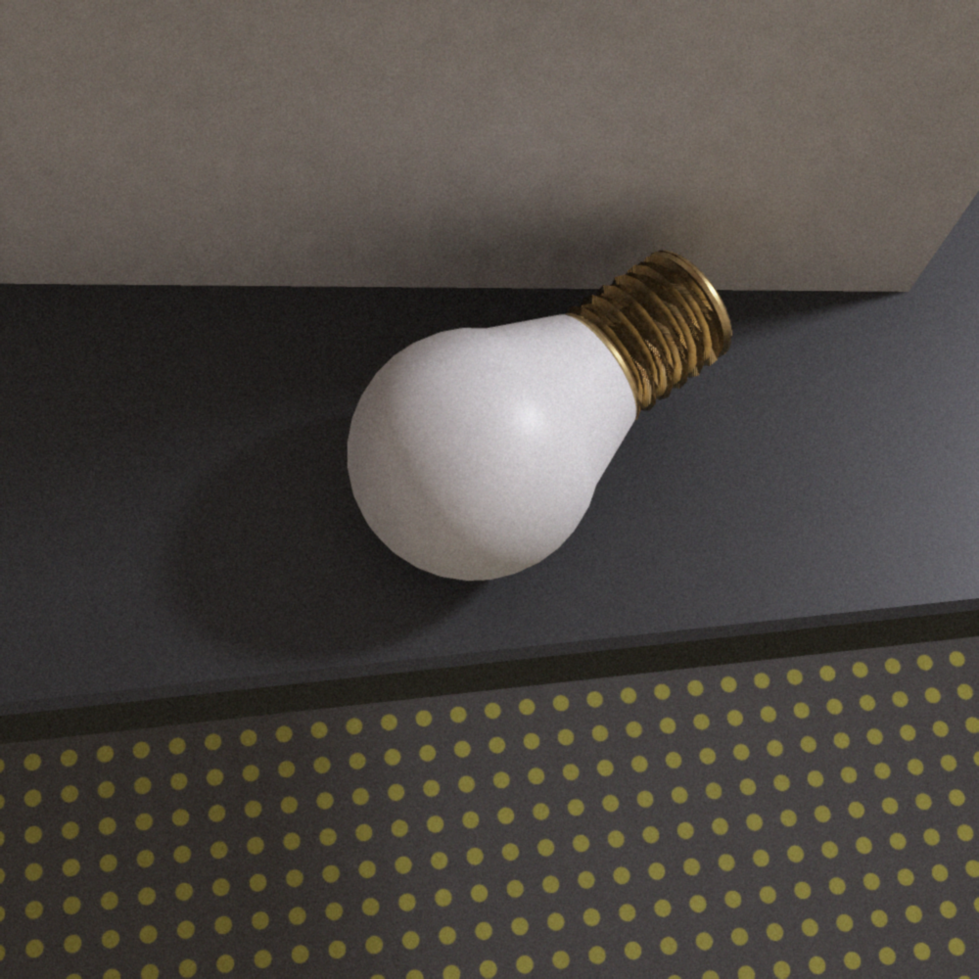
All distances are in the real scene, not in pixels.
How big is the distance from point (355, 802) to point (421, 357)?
913 mm

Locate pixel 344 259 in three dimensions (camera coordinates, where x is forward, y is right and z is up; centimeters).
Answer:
(29.7, -3.1, 4.9)

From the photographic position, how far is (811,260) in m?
0.30

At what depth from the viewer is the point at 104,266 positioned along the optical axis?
29.7 centimetres

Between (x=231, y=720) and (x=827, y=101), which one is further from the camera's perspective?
(x=231, y=720)

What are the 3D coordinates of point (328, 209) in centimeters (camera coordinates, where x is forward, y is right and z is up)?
(27.8, -3.2, 5.6)

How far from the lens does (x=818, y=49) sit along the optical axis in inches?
9.27

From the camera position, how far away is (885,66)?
0.787 feet

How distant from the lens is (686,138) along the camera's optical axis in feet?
0.85

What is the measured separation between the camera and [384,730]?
45.00 inches

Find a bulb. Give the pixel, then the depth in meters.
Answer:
[523, 419], 0.248 meters

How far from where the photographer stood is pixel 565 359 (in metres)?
0.26

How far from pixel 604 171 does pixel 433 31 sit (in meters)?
0.05

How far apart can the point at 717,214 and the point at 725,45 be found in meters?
0.05

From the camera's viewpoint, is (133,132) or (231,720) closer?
(133,132)

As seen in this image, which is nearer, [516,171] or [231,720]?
[516,171]

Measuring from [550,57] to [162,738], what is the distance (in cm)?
97.5

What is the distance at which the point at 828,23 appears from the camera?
22.9 cm
